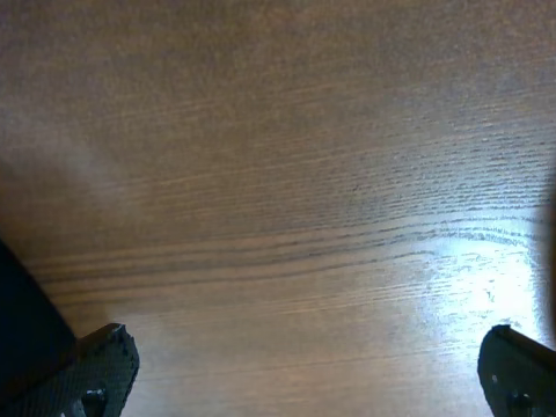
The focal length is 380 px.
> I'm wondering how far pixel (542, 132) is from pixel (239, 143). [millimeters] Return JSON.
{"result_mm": 159}
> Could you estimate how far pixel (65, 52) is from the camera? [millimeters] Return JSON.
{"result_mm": 193}
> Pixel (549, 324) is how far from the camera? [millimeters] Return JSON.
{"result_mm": 226}
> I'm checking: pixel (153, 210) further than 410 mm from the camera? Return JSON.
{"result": false}
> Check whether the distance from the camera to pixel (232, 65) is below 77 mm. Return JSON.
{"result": false}
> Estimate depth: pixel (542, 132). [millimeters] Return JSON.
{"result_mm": 184}
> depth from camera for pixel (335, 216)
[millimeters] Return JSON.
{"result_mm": 212}
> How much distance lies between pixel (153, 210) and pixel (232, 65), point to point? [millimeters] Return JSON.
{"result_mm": 93}
